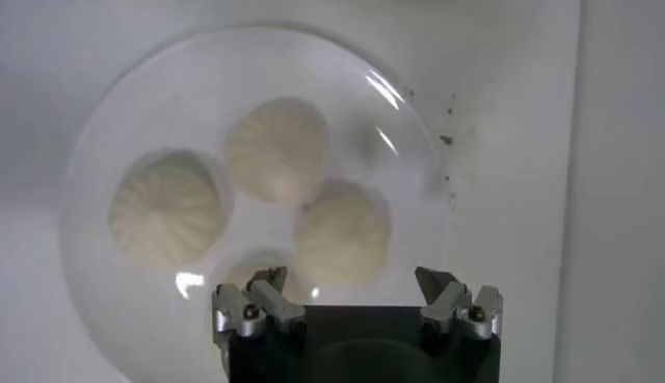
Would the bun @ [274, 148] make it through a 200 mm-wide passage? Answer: Yep
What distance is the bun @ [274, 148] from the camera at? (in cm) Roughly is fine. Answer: Roughly 30 cm.
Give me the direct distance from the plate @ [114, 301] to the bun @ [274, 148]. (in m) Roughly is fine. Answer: roughly 0.18 m
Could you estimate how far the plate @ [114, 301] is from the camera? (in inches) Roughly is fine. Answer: Approximately 11 in.
